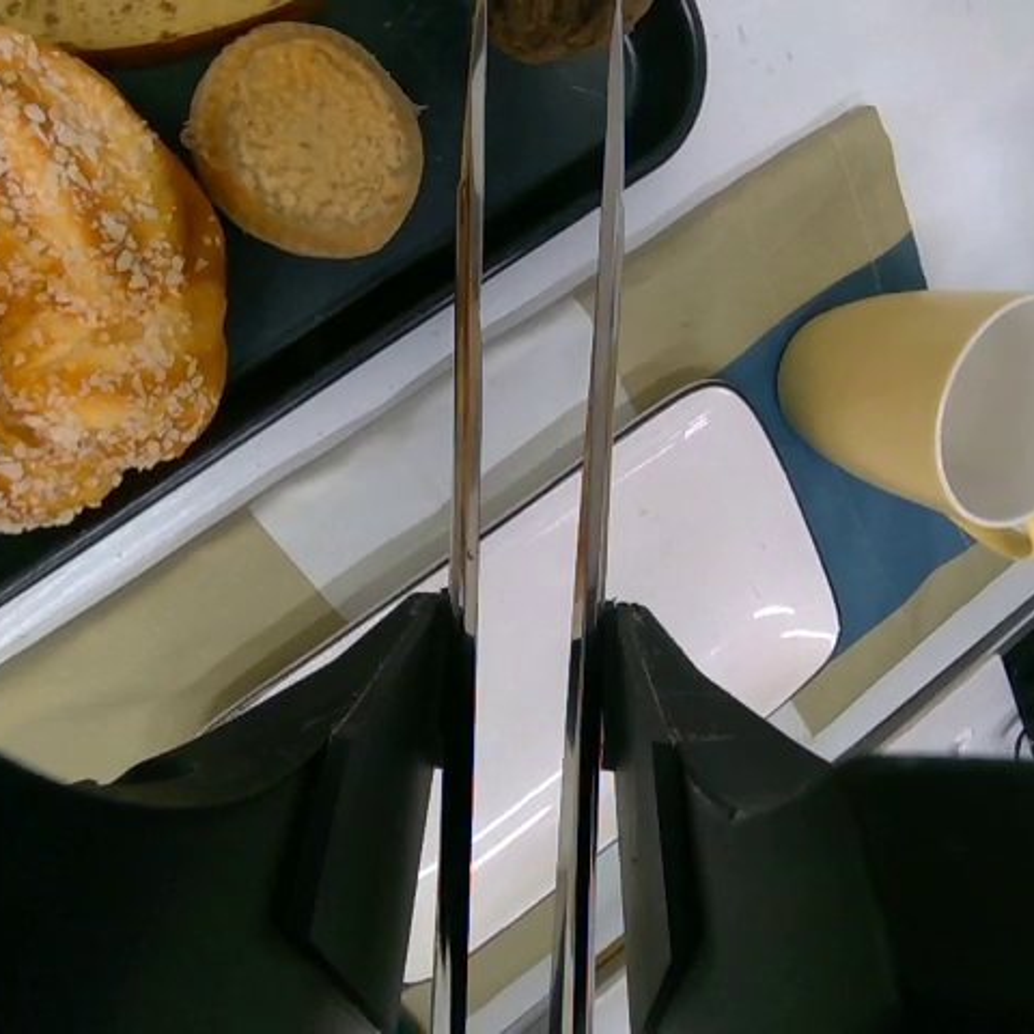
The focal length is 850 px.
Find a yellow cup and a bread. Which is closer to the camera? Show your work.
Yellow cup: at (916, 371), depth: about 28.5 cm
Bread: at (304, 138), depth: about 23.9 cm
Depths: 23.9 < 28.5
Closer: bread
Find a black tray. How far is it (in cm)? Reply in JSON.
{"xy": [309, 322], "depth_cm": 28.7}
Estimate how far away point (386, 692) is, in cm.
10.5
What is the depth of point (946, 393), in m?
0.27
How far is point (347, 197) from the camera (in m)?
0.25
